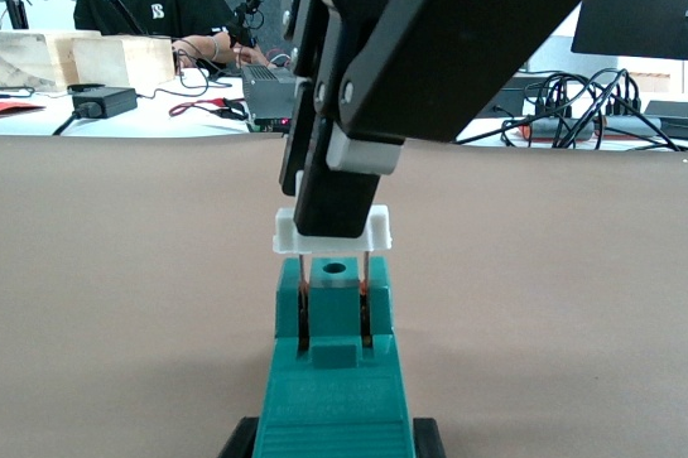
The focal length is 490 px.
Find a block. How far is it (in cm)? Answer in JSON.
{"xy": [116, 61], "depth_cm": 89.9}
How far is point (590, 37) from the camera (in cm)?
79.3
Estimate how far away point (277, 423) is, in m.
0.13
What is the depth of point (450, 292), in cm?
26.6
